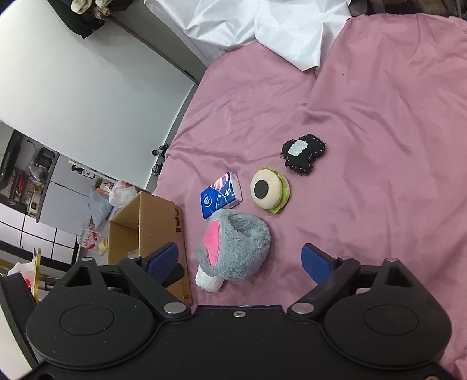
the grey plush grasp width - 7.6 centimetres
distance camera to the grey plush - 22.6 centimetres
